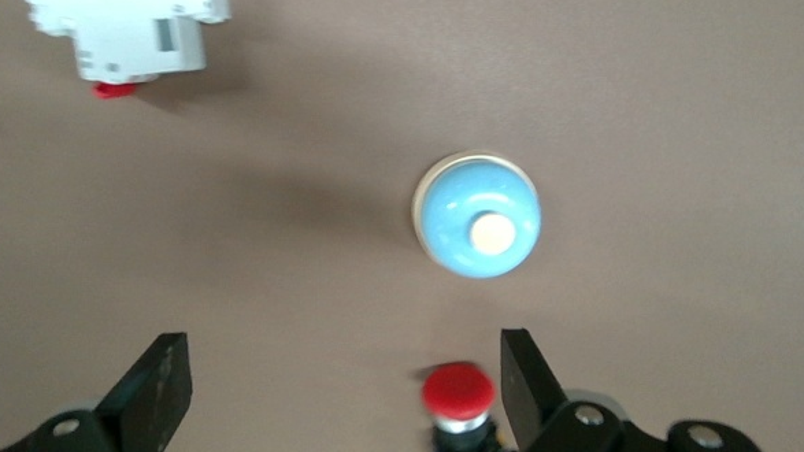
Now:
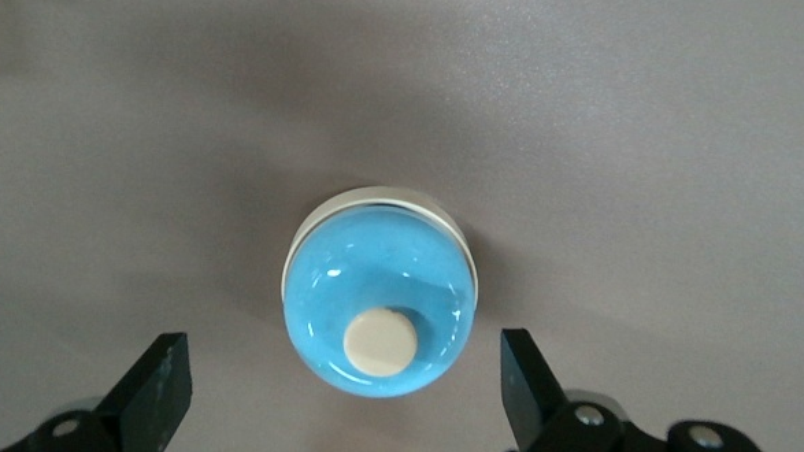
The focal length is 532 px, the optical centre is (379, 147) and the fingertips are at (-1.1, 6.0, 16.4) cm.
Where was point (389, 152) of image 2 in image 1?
[477, 129]
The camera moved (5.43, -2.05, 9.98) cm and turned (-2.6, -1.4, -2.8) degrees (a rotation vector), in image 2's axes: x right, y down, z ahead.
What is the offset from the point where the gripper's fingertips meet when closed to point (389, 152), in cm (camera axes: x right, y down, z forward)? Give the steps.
Same point in image 1: (477, 129)
Lens distortion: small
With the camera's turn undone = (477, 129) rotated by (2.6, 1.4, 2.8) degrees = (492, 110)
Disparity in x = 492 − 389 = 103 px
Pixels from centre = 492 − 379 = 113 px
Depth = (focal length × move right − pixels from centre × move ahead) ÷ disparity = (532 × 5.43 − 113 × 9.98) ÷ 103 = (2888.76 − 1127.74) ÷ 103 = 1761.02 ÷ 103 = 17.1 cm
Right of the camera = (x − centre x) × depth ÷ focal length = (389 − 379) × 17.1 ÷ 532 = 0.3 cm
Down from the camera = (y − centre y) × depth ÷ focal length = (152 − 147) × 17.1 ÷ 532 = 0.2 cm
From the fingertips = (right, down, depth) − fingertips = (0.3, 0.2, 17.1) − (-1.1, 6.0, 16.4) = (1.4, -5.8, 0.7) cm
Would closing now pinch that exact spot? no
